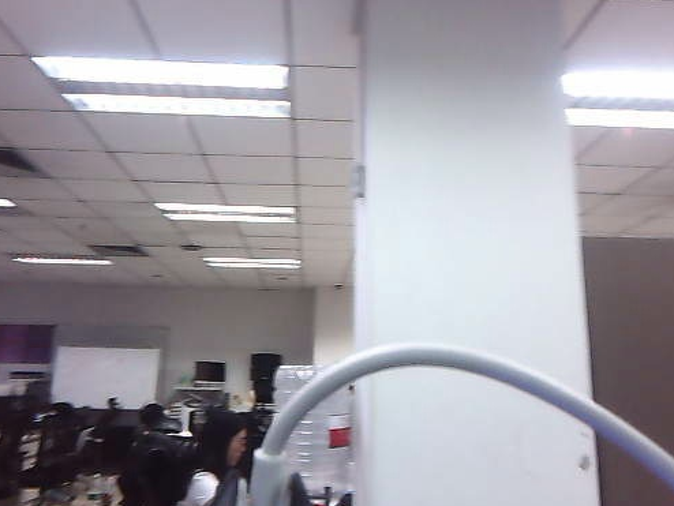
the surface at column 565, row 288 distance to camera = 1790 mm
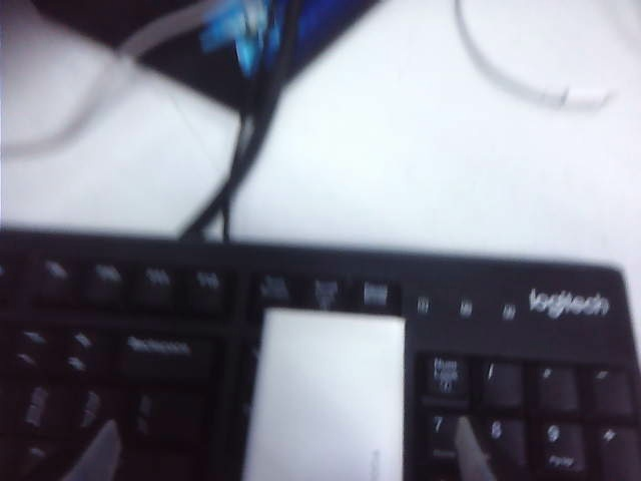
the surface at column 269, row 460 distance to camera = 117 mm
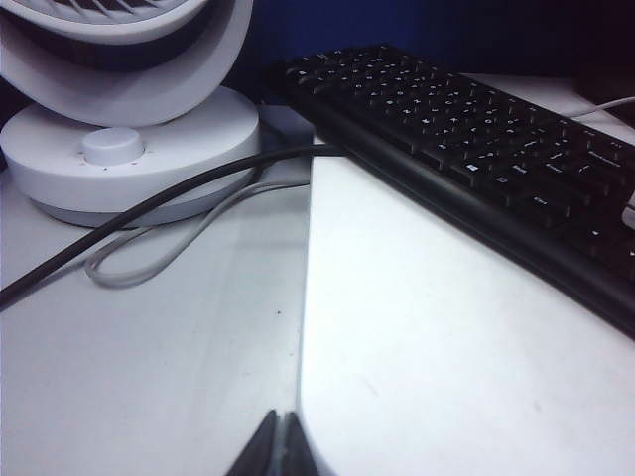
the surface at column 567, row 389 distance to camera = 175 mm
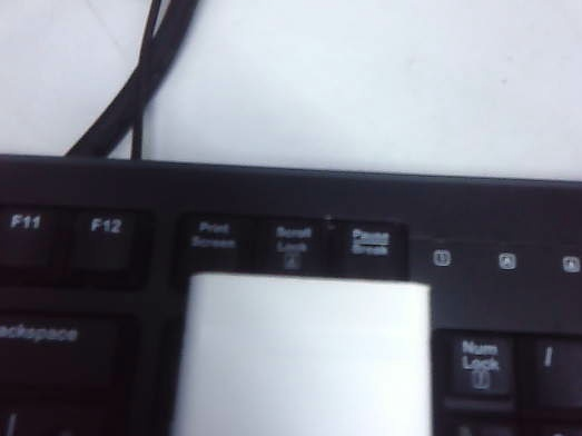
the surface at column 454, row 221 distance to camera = 125 mm
